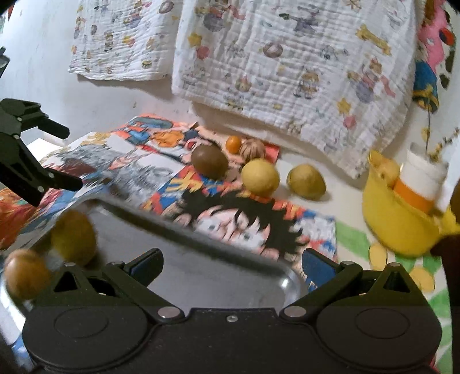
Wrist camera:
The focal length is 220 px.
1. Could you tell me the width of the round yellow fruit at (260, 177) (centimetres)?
6.1 centimetres
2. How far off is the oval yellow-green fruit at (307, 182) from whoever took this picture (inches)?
12.9 inches
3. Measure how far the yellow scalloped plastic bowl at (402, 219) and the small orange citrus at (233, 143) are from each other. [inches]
13.2 inches
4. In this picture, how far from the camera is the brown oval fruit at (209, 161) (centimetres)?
33.2 centimetres
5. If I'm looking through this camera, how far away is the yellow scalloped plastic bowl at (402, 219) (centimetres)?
23.0 centimetres
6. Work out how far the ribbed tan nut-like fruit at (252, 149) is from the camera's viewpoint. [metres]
0.393 metres
